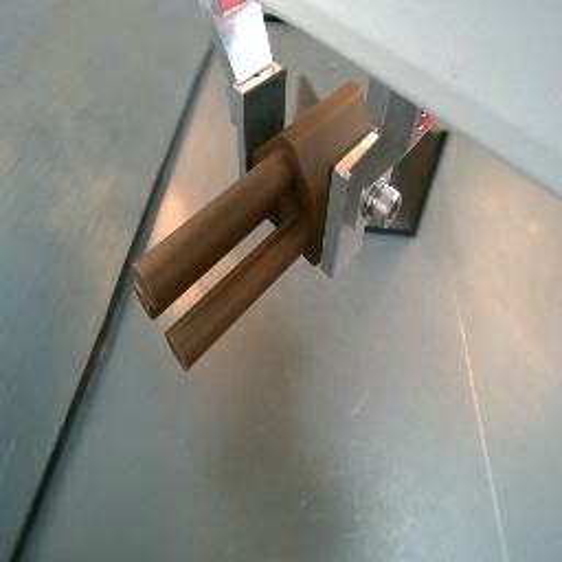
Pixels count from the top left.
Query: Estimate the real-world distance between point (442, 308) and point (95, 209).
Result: 26.1 centimetres
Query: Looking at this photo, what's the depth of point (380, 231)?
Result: 28.3 centimetres
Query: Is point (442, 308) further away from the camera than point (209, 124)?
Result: no
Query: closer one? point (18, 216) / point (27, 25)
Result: point (18, 216)
